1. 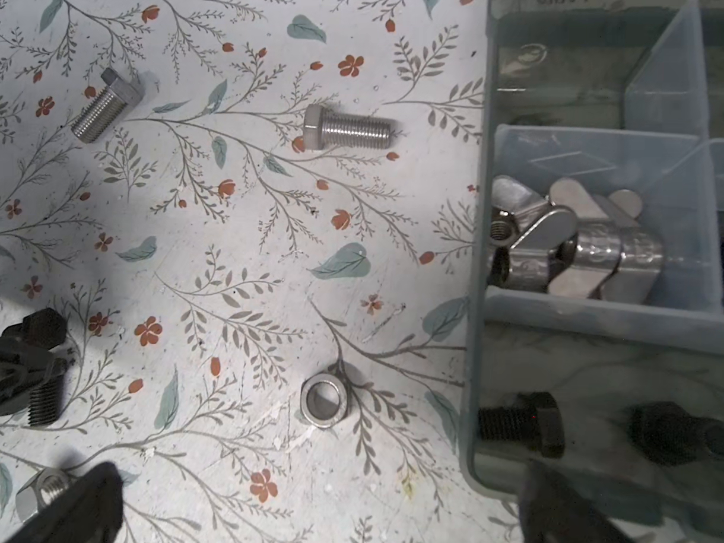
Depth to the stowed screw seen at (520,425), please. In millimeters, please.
178mm.
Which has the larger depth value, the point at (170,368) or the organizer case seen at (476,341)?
The point at (170,368).
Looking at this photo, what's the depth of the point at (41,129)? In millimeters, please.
272mm.
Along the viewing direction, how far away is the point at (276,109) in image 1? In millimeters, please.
254mm.
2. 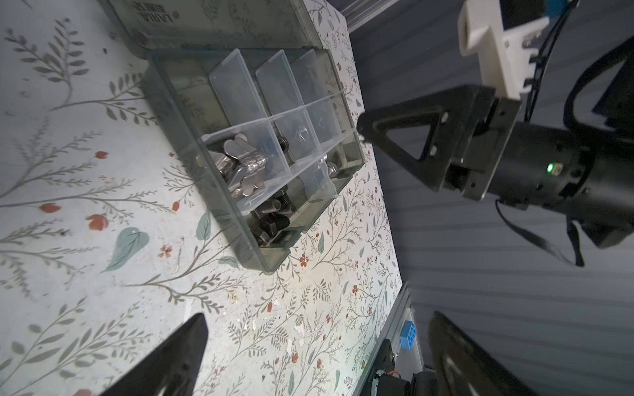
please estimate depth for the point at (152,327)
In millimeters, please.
177mm.
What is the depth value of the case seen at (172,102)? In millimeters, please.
170mm.
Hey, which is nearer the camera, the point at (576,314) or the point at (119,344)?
The point at (119,344).
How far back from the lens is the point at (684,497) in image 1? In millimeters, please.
185mm.
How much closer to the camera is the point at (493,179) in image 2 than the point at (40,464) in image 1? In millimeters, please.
39mm.
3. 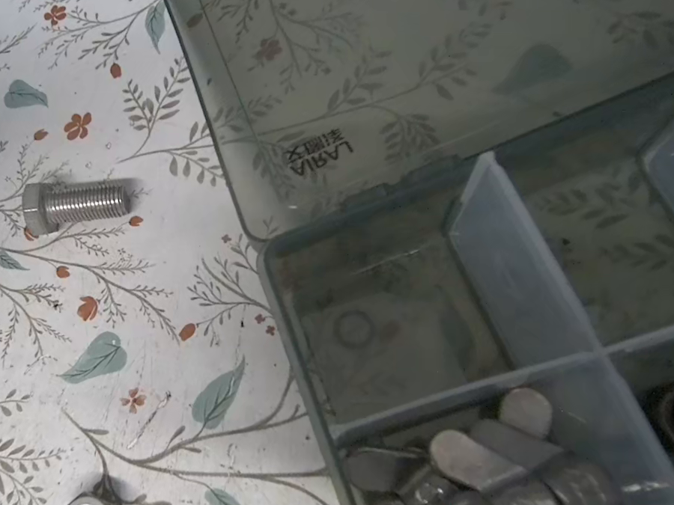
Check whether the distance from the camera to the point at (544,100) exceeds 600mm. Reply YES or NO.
NO.
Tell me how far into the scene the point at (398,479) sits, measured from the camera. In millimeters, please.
175mm.
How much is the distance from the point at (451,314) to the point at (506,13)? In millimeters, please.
136mm.
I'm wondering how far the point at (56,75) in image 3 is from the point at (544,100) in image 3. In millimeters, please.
244mm.
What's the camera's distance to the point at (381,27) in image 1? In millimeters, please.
262mm.
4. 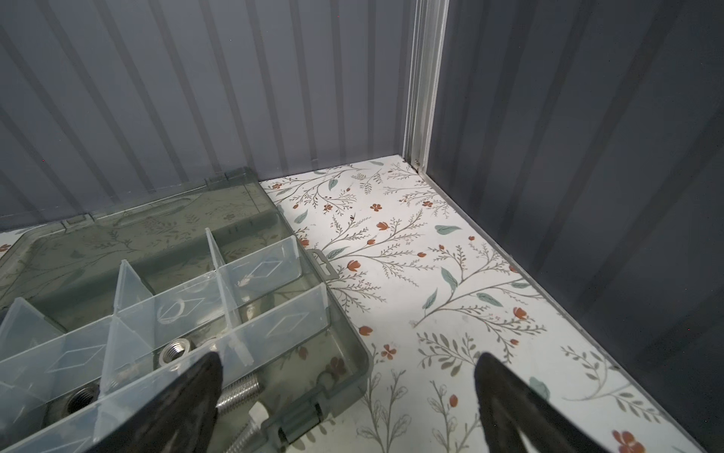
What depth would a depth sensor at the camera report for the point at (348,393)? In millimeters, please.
163mm.
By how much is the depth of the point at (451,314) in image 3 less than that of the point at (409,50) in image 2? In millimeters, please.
334mm.
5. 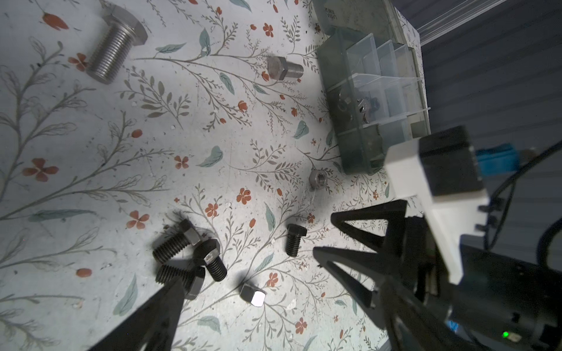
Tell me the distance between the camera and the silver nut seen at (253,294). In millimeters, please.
185mm.
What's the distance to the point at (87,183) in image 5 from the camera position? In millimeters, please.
140mm.
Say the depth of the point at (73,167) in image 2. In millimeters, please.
154mm.
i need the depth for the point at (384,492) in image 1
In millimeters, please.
195mm.
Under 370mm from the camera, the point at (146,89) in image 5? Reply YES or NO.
YES.
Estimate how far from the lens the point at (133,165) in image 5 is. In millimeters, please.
157mm.
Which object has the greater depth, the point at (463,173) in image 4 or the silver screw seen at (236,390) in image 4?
The point at (463,173) in image 4.
